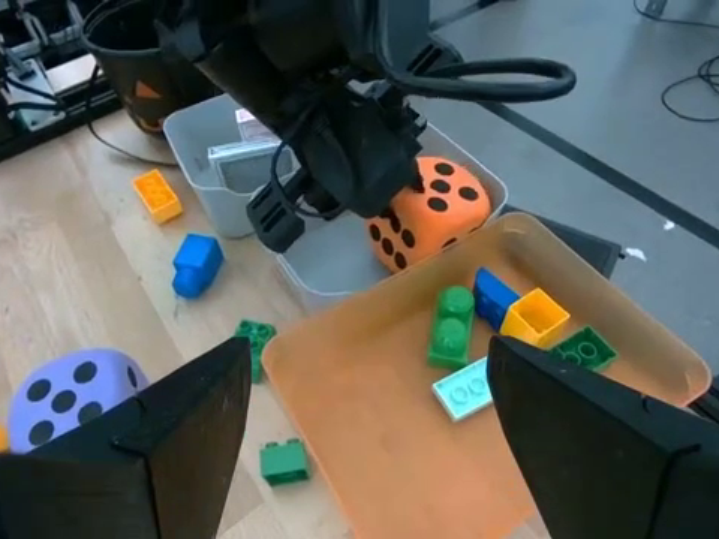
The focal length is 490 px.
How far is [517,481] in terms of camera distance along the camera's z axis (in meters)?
0.350

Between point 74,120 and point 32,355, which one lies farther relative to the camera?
point 74,120

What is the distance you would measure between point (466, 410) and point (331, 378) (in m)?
0.109

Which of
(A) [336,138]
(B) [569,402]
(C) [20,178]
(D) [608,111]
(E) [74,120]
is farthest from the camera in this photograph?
(D) [608,111]

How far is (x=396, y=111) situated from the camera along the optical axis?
33.0 cm

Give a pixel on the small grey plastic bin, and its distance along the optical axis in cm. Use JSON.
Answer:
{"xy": [327, 270], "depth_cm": 47.1}

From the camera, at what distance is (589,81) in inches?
82.32

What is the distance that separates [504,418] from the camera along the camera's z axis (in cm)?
10.0

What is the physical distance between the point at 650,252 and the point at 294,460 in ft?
5.031

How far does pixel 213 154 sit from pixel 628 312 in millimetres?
388

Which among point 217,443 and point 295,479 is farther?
point 295,479

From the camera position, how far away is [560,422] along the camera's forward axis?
81mm

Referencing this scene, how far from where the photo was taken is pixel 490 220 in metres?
0.425

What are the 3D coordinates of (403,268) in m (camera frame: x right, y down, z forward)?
(0.037, -0.001, 0.423)

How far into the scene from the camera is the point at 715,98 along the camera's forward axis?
1.986 metres

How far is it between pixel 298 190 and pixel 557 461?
0.281 meters

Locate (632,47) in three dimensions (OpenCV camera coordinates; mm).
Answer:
(1208, -988, 2233)

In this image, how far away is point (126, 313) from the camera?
0.444 m
